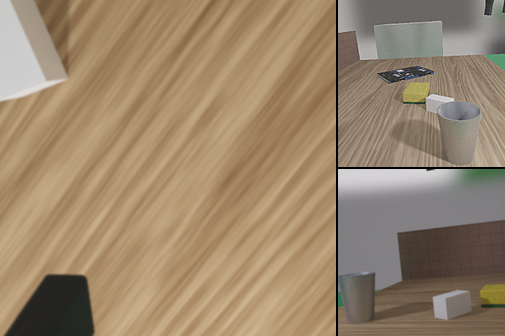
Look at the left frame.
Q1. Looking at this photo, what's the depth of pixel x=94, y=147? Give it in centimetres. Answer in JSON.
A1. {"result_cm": 38.5}

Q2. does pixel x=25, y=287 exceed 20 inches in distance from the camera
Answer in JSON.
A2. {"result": false}

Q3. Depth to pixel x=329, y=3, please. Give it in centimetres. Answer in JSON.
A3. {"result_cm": 34.2}

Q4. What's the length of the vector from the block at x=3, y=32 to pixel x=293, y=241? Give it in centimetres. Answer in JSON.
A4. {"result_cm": 23.6}

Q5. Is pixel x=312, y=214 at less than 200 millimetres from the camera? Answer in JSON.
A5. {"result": false}

